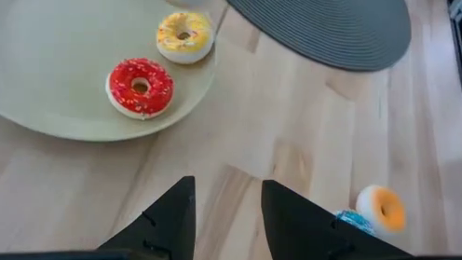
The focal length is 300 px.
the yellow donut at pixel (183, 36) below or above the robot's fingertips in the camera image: above
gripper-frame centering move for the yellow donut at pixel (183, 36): 0.030 metres left; 0.050 metres up
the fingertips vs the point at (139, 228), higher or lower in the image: higher
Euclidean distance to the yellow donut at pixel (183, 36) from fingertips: 0.190 metres
